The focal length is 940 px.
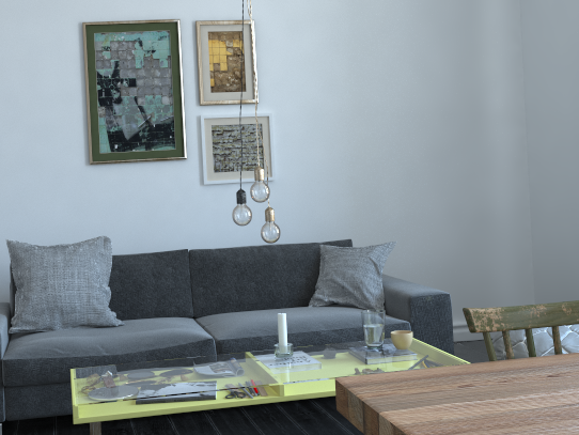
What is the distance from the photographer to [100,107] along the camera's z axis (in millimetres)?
5371

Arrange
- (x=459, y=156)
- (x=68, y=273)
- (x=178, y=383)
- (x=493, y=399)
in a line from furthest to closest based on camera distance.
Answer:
(x=178, y=383) → (x=459, y=156) → (x=68, y=273) → (x=493, y=399)

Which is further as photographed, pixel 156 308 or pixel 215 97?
pixel 215 97

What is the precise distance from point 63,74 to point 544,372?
4071 millimetres

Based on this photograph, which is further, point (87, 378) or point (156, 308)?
point (87, 378)

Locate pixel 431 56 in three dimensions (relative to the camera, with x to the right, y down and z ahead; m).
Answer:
(0.88, -1.01, 5.84)

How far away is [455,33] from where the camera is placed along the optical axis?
5875 millimetres

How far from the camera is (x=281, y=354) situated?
367 centimetres

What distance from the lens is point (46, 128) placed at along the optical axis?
5.30m

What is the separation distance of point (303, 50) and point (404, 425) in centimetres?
434

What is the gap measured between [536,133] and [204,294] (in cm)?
234

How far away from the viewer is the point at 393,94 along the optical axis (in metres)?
5.79

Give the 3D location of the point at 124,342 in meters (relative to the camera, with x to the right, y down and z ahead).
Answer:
(-0.77, 0.58, 4.39)

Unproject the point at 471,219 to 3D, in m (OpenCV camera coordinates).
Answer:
(1.15, 0.01, 5.95)

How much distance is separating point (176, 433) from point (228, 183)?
70.9 inches

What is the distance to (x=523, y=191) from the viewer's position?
603cm

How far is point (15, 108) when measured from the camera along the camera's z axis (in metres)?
5.26

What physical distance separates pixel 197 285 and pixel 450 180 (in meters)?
1.80

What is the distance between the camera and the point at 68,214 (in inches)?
211

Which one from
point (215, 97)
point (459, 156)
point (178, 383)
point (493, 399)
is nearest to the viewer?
point (493, 399)

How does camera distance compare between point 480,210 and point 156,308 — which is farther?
point 480,210

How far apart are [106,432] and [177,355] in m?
0.46

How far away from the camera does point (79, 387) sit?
427 inches
